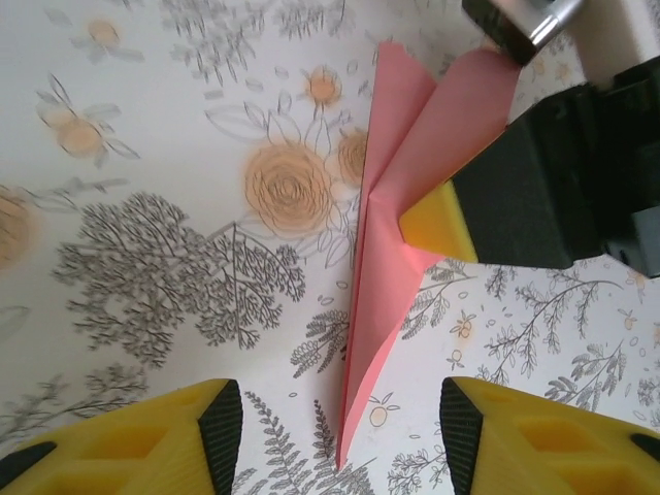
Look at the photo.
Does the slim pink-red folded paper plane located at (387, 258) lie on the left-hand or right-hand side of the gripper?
right
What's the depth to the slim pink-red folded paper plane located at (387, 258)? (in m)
0.178
